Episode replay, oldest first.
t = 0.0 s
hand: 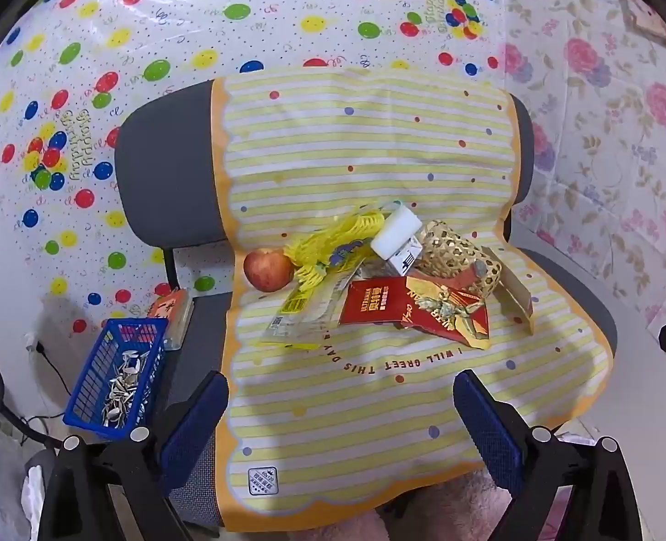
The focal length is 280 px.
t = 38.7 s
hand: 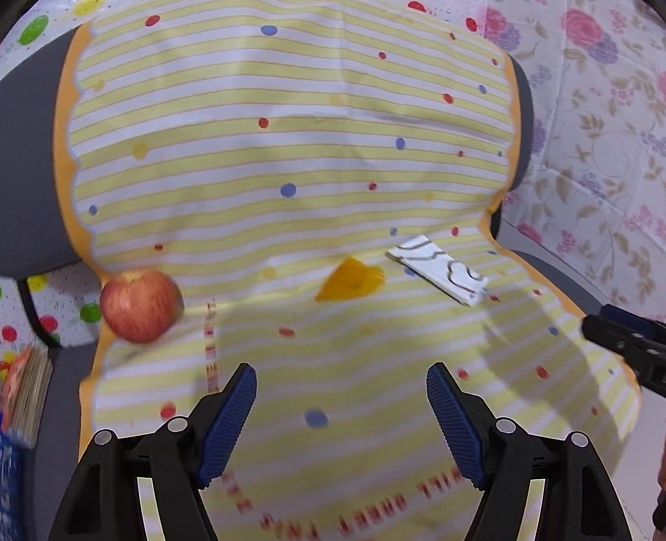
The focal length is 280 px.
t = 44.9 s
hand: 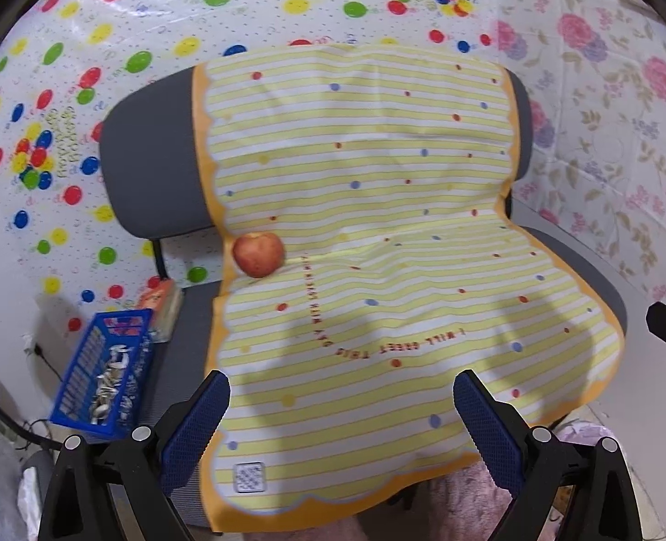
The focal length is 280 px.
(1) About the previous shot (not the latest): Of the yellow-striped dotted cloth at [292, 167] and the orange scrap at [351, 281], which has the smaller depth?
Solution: The yellow-striped dotted cloth, it seems.
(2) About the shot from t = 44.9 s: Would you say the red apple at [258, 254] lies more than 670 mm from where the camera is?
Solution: no
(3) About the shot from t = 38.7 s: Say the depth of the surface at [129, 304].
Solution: About 198 mm.
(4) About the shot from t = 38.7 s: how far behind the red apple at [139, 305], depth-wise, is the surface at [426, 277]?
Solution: Approximately 118 mm.
